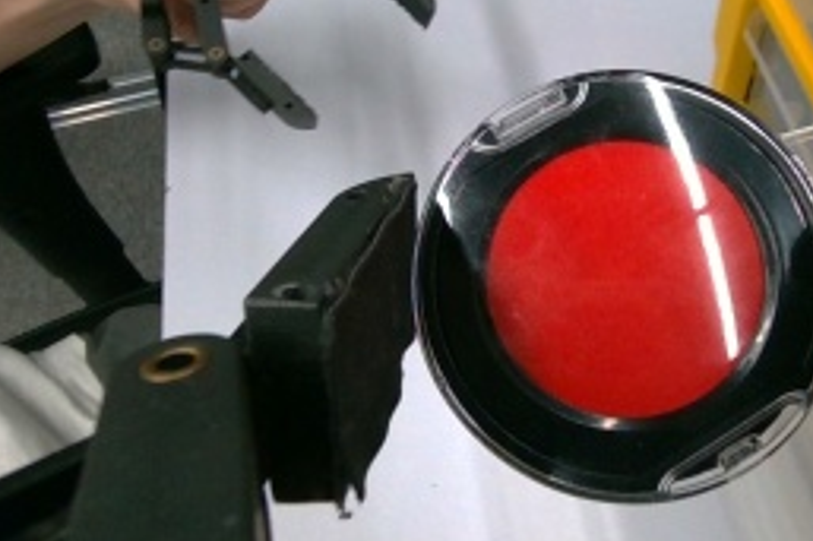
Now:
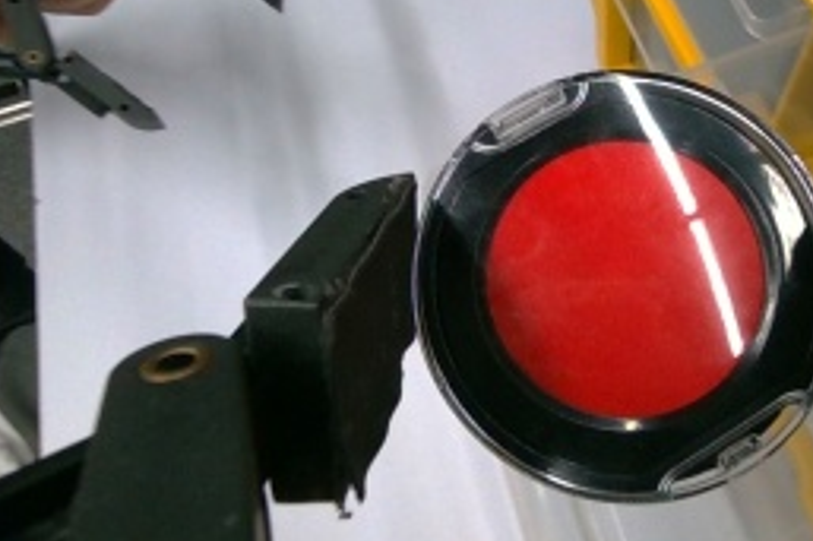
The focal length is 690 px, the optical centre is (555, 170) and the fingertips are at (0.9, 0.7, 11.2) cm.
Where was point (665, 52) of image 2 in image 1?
[801, 93]
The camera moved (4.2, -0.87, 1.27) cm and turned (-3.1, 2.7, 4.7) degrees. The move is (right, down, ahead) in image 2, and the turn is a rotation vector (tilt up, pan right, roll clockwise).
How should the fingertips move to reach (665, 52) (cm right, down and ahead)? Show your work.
Match in image 1: (801, 93)
Lens distortion: small
Corrected for the turn = (801, 93) rotated by (3.1, -2.7, -4.7) degrees = (758, 38)
Disparity in x = 758 - 665 = 93 px
Pixels from centre = 758 - 555 = 203 px
Depth = (focal length · move right - pixels from centre · move ahead) / disparity = (690 · 4.2 - 203 · 1.27) / 93 = (2898 - 257.81) / 93 = 2640.19 / 93 = 28.4 cm
Right of the camera = (x - centre x) · depth / focal length = (665 - 555) · 28.4 / 690 = 4.5 cm
Down from the camera = (y - centre y) · depth / focal length = (52 - 170) · 28.4 / 690 = -4.9 cm
Offset = (right, down, depth) - fingertips = (4.5, -4.9, 28.4) - (0.9, 0.7, 11.2) = (3.6, -5.6, 17.2) cm
Between the fingers? no
